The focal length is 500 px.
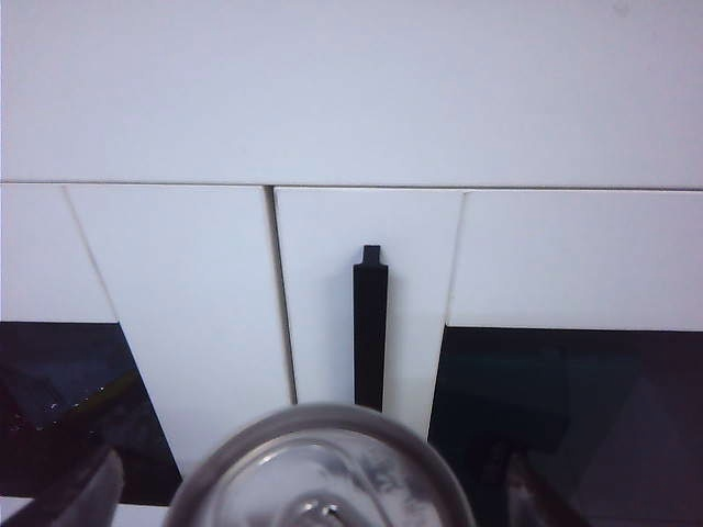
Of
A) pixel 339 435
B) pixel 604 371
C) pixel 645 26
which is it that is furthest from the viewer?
pixel 604 371

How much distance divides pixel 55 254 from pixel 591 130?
7.84 inches

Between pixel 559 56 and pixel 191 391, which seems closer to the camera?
pixel 559 56

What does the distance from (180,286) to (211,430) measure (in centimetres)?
10.0

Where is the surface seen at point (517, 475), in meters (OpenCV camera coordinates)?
(0.030, 0.040, 0.093)

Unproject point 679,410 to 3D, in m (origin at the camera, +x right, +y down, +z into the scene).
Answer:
(0.169, 0.078, 0.264)

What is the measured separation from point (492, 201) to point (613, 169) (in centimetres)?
4.0

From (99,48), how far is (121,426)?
197 millimetres

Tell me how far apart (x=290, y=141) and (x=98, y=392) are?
173 millimetres

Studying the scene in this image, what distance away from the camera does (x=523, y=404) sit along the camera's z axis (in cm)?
25.8

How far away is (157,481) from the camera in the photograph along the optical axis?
0.930 feet

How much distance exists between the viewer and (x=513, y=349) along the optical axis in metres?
0.230

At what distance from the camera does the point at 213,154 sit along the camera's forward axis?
168 millimetres

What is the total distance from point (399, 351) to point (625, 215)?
0.106 m

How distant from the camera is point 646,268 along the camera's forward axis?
19.6 centimetres

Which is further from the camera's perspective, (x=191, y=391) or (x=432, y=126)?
(x=191, y=391)

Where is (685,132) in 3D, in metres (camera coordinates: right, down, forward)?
(0.106, -0.042, 0.161)

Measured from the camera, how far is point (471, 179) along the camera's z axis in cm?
17.3

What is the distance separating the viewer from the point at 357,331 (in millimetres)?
201

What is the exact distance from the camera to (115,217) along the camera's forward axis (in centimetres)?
18.4

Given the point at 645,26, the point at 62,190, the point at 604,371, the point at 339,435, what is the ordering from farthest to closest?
the point at 604,371 → the point at 62,190 → the point at 645,26 → the point at 339,435

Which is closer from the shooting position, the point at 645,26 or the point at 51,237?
the point at 645,26

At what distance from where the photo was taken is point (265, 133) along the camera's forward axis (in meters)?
0.163
